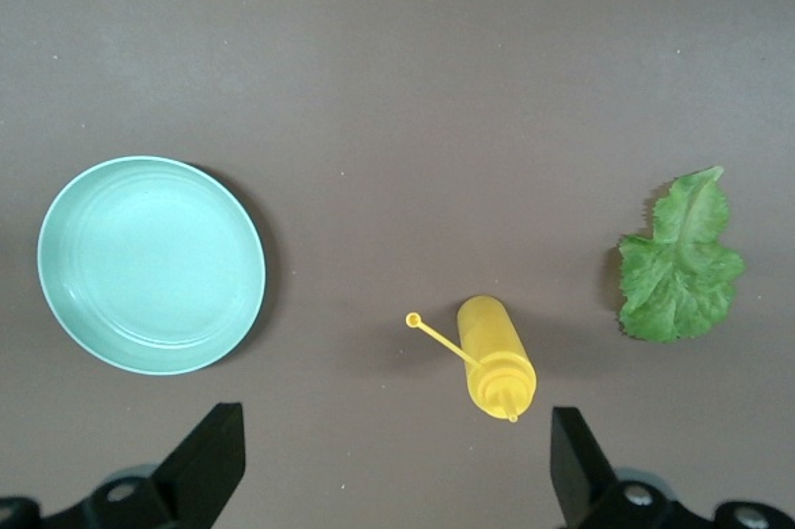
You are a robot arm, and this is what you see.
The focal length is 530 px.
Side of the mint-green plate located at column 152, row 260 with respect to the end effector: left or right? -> left
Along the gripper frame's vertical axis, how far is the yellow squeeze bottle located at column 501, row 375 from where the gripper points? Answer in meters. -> down 0.060 meters
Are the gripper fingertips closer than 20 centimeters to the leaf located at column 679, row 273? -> no
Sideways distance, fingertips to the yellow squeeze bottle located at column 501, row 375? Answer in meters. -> right 0.056 meters
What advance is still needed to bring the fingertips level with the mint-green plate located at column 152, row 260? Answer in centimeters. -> 31.7 centimeters
